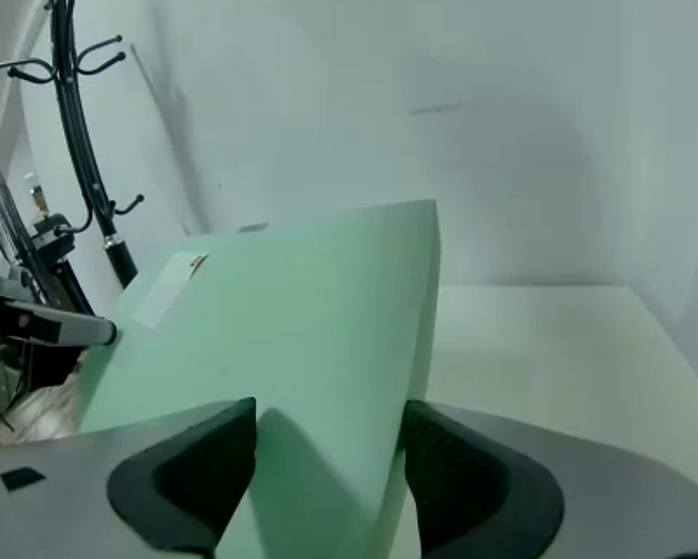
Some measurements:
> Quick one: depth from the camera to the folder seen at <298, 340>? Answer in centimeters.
11.6
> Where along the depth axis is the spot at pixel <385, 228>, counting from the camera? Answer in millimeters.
134
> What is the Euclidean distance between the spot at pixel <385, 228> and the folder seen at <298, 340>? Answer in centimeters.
7.0
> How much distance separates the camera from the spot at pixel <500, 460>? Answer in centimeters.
5.1
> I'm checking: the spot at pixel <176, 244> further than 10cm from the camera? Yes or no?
yes
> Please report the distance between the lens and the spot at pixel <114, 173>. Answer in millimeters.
656
